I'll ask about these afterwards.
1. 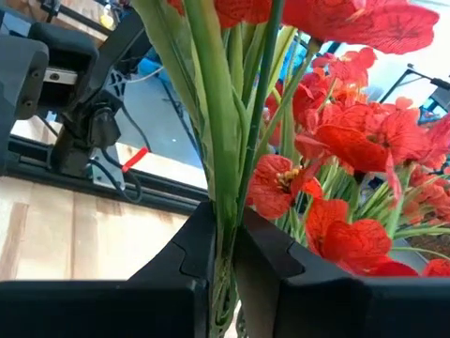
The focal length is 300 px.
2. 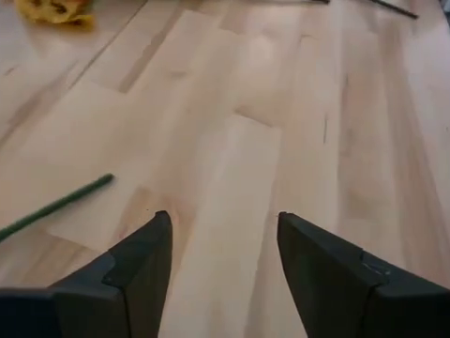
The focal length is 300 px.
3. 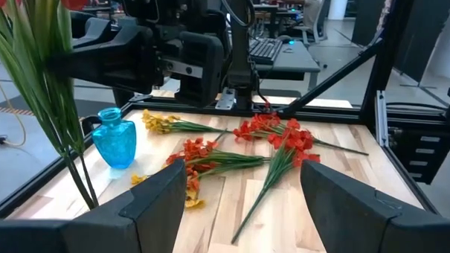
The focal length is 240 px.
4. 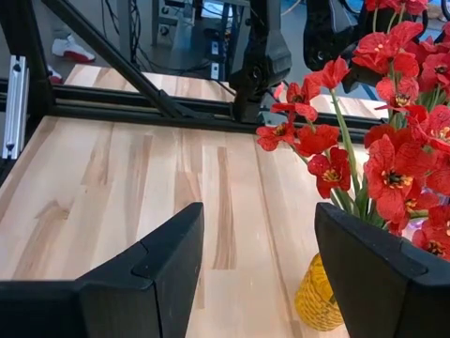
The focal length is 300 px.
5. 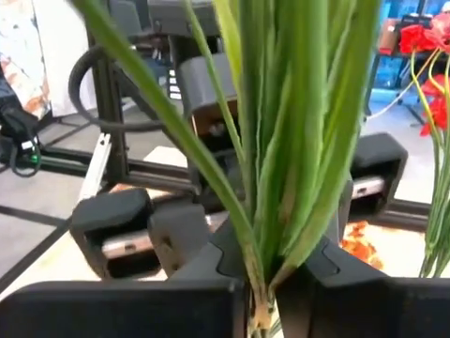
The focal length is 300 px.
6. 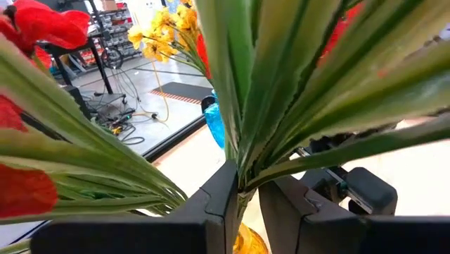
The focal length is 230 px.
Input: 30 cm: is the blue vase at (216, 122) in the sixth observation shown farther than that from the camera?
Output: yes
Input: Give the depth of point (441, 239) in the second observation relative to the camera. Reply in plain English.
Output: Looks like 21.6 cm.
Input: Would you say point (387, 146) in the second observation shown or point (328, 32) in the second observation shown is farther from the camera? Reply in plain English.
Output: Point (328, 32) in the second observation shown is farther.
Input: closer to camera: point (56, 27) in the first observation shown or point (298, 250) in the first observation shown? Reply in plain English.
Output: That's point (298, 250) in the first observation shown.
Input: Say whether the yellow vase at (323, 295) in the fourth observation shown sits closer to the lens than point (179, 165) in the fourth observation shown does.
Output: yes
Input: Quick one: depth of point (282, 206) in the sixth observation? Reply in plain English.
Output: Looks like 7.0 cm.
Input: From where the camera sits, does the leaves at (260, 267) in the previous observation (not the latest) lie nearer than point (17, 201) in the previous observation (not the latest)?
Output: yes
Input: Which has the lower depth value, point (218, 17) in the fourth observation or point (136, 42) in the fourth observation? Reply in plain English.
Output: Point (136, 42) in the fourth observation is nearer.
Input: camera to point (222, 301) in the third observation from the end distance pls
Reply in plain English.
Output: 35.7 cm from the camera.
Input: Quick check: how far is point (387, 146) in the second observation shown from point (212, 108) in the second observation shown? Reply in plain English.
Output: 14.9 cm or so.
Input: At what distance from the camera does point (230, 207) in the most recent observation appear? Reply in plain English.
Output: I'd say 6.8 cm.
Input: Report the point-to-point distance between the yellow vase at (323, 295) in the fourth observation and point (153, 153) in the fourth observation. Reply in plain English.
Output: ~33.4 cm
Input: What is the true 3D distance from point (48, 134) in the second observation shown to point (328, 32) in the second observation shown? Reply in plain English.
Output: That's roughly 31.8 cm.
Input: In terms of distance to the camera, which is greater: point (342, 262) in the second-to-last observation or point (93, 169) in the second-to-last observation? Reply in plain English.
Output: I'd go with point (93, 169) in the second-to-last observation.
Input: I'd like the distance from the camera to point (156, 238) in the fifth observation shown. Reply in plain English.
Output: 15.3 cm.
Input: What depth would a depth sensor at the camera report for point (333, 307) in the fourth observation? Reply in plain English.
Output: 31.3 cm from the camera.
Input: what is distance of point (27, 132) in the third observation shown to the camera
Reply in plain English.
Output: About 233.2 cm from the camera.
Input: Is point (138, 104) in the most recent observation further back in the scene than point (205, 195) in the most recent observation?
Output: yes
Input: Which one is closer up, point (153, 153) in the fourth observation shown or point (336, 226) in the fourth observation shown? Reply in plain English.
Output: It looks like point (336, 226) in the fourth observation shown is nearer.
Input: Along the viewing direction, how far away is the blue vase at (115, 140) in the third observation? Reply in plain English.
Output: Looks like 48.9 cm.
